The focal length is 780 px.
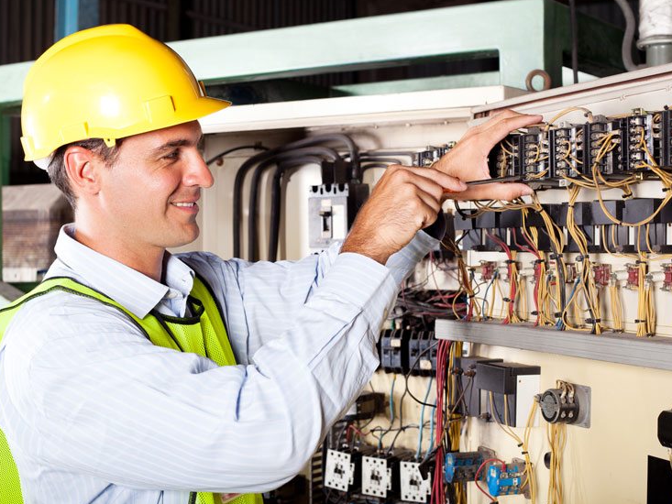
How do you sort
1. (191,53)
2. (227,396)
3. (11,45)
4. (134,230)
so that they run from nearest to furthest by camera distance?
1. (227,396)
2. (134,230)
3. (191,53)
4. (11,45)

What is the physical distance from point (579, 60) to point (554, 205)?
82cm

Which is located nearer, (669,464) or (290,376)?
(290,376)

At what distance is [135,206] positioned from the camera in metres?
1.25

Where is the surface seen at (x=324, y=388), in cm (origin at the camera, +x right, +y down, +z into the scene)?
(-1, 18, 102)

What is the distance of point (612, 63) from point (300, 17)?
265 inches

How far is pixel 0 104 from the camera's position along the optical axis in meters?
2.49

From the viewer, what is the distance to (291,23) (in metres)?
8.51

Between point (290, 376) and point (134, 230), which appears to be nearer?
point (290, 376)

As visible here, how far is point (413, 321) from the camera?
2192mm

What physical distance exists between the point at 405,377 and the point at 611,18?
23.9 feet

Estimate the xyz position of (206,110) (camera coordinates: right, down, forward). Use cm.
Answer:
(-22, -24, 132)

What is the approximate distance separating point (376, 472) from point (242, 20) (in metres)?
6.67

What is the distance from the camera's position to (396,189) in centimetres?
114

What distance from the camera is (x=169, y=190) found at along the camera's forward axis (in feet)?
4.07

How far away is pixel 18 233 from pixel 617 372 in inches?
89.2

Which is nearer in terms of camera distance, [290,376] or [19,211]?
[290,376]

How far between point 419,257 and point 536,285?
28cm

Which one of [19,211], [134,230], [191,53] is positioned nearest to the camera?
[134,230]

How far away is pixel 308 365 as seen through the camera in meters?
1.01

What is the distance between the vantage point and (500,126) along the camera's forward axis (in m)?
1.37

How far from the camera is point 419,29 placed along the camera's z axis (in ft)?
6.09

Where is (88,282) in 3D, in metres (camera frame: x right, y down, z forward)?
(-0.40, 0.05, 1.24)
